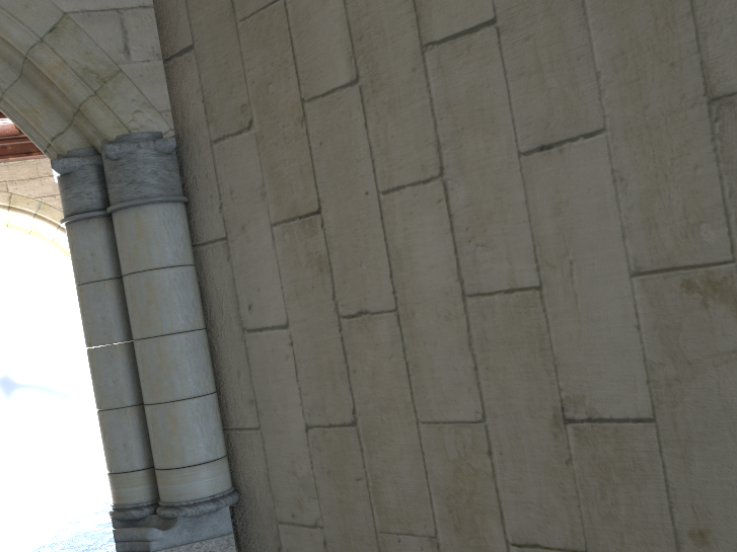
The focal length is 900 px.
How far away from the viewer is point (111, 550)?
462 cm

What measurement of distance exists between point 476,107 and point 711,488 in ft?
3.60

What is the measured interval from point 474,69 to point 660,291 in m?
0.75

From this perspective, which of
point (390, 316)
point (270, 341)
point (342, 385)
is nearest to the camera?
point (390, 316)

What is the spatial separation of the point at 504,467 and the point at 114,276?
1.61m

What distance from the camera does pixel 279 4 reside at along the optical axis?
285 centimetres

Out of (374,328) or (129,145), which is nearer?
(374,328)

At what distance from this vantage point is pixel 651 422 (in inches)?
82.3

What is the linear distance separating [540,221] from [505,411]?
52 cm

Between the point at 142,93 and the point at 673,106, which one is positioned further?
the point at 142,93

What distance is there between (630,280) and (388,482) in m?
1.03

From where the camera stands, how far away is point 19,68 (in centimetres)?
318

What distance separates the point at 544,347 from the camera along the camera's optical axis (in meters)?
2.28

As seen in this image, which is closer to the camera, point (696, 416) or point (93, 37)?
point (696, 416)

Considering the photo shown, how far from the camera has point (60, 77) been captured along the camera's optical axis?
310 cm

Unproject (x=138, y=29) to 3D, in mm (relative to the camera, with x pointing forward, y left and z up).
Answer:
(3194, 809, 864)

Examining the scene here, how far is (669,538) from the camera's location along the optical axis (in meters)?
2.08

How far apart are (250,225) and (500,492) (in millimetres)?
1251

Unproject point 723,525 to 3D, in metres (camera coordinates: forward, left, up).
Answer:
(1.99, -0.79, -0.56)

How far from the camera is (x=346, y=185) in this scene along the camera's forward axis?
272 cm

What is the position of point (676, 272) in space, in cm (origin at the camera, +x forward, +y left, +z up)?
(202, -69, 1)

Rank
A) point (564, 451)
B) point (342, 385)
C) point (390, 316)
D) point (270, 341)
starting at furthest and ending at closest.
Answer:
point (270, 341), point (342, 385), point (390, 316), point (564, 451)

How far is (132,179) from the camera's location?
312 cm
